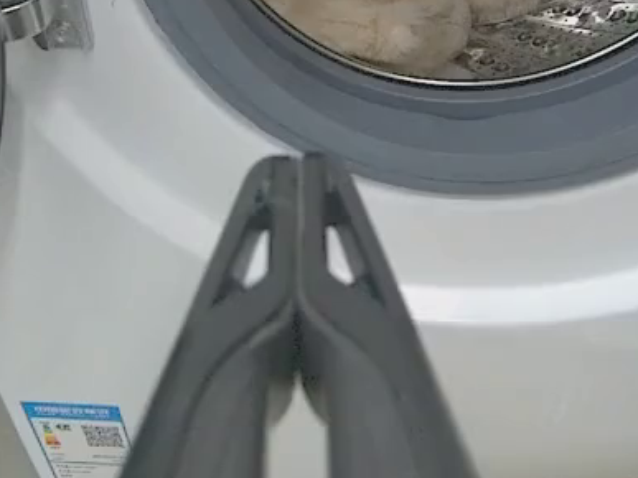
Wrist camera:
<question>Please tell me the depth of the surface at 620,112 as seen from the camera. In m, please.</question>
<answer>Around 0.403 m.</answer>
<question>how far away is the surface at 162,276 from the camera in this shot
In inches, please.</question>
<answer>That's 18.1 in.</answer>
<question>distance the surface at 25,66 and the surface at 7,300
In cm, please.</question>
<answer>That's roughly 16.5 cm.</answer>
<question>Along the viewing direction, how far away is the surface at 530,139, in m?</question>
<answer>The surface at 530,139 sits about 0.419 m away.</answer>
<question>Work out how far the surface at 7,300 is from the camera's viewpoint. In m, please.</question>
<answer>It's roughly 0.486 m from the lens.</answer>
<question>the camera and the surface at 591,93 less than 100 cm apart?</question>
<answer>Yes</answer>
